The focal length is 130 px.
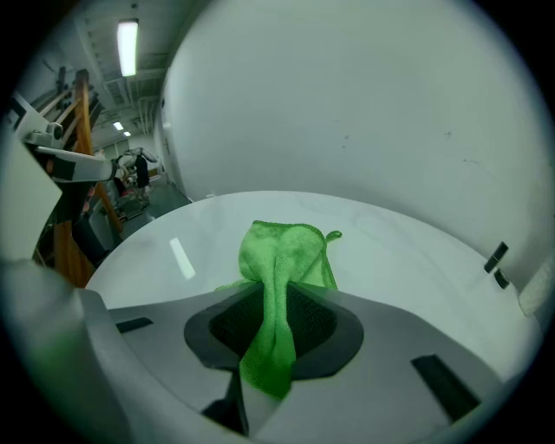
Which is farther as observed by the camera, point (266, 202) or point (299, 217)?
point (266, 202)

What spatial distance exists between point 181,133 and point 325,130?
5.188ft

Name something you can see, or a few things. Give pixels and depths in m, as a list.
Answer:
- tabletop (389, 260): 0.140 m
- cloth (279, 264): 0.120 m

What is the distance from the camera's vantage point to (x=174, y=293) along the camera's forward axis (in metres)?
0.107

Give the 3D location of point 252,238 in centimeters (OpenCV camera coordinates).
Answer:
(-2.7, 2.0, 14.0)

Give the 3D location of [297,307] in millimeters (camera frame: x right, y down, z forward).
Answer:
(15, 67, 89)

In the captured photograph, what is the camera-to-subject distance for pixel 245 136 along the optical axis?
1.664ft

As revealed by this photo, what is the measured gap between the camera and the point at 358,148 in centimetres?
27.2

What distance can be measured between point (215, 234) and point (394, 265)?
0.255m

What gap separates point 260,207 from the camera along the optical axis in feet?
0.833

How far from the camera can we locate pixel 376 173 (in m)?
0.266

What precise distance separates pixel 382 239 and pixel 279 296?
18.2 centimetres

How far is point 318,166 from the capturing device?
0.362 m

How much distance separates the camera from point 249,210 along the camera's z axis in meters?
0.247

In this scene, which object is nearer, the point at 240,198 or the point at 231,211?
the point at 231,211

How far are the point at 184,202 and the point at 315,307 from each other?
2529mm

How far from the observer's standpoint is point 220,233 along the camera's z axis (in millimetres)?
189

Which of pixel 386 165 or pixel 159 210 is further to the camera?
pixel 159 210
